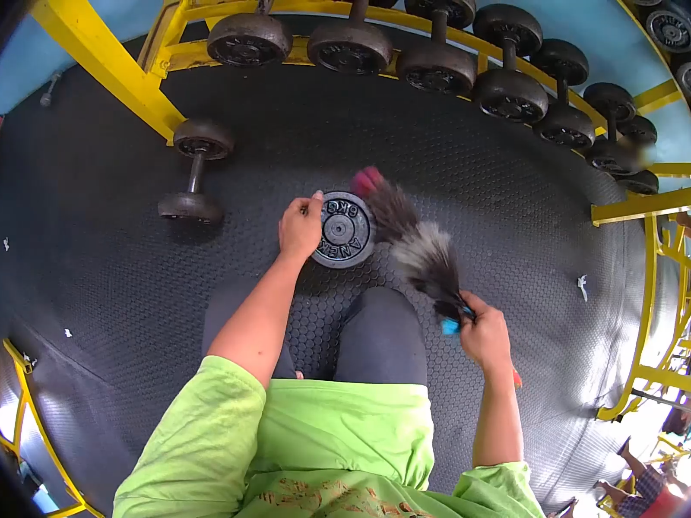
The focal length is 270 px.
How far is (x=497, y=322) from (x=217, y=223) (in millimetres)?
633

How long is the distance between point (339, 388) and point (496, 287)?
0.567 metres

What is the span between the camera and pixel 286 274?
371 mm

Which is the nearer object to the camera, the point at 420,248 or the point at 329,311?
the point at 420,248

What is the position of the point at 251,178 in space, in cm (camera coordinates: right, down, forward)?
(-24.4, -20.4, 63.5)

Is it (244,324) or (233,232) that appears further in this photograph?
(233,232)

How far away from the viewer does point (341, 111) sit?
2.079 feet

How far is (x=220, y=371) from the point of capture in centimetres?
24.9

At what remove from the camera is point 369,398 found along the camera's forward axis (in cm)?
36.2

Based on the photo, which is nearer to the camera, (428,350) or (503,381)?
(503,381)

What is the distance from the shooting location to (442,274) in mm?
388

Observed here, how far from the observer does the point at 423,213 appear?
671mm

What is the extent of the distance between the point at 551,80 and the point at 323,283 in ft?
2.614

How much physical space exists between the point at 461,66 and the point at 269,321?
480 millimetres

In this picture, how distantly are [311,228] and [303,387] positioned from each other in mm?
243

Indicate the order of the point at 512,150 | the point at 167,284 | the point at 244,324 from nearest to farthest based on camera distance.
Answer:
1. the point at 244,324
2. the point at 167,284
3. the point at 512,150

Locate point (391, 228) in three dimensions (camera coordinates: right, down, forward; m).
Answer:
(0.072, -0.048, 0.421)

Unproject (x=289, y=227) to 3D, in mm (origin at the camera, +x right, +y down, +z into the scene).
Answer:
(-90, -49, 418)

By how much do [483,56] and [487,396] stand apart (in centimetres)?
72.3

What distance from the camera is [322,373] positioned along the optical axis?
633 mm

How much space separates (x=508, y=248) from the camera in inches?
27.39

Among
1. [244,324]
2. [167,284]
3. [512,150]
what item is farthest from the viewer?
[512,150]

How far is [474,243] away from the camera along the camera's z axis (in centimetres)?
68.3
